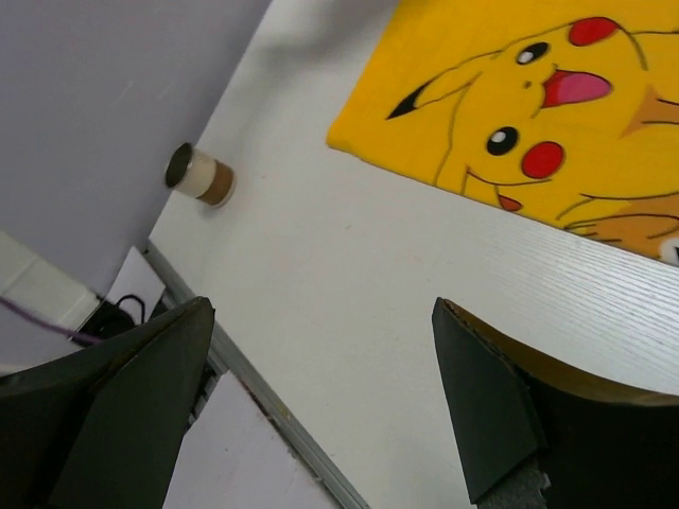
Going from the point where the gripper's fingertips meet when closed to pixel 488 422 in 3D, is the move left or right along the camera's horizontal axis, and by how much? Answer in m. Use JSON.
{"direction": "right", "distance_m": 0.041}

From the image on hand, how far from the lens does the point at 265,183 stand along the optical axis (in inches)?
23.62

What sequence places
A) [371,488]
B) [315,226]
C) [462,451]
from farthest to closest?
[315,226]
[371,488]
[462,451]

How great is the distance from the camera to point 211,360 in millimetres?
561

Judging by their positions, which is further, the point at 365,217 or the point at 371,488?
the point at 365,217

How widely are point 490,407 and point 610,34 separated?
1.256ft

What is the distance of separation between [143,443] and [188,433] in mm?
505

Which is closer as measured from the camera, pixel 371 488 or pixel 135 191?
pixel 371 488

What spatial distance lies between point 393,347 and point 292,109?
1.287 ft

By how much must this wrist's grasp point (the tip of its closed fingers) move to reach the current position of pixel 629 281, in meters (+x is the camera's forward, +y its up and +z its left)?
(0.138, 0.002, -0.209)

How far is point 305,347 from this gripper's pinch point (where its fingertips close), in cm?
32.5

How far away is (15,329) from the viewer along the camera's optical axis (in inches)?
29.36

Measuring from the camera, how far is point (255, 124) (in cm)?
66.7

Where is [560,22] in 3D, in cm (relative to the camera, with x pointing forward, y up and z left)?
(37.3, 21.6, -20.1)

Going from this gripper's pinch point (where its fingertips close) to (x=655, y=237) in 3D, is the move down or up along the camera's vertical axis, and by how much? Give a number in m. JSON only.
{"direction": "up", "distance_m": 0.033}

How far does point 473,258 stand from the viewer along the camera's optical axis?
366 millimetres

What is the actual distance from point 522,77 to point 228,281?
43.6cm

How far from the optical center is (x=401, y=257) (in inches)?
16.31

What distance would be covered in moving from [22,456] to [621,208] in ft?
1.169

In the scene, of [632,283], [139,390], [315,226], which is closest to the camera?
[139,390]

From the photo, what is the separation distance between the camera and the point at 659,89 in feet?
1.009

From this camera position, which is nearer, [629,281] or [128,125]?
[629,281]

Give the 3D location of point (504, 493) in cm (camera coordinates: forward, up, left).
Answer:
(8.7, -4.9, -3.5)

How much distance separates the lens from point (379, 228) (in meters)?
0.443

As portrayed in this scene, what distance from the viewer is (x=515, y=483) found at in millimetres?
82

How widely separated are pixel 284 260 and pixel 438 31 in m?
0.322

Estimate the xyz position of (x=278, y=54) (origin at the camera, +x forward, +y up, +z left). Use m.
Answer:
(0.684, 0.341, 0.102)
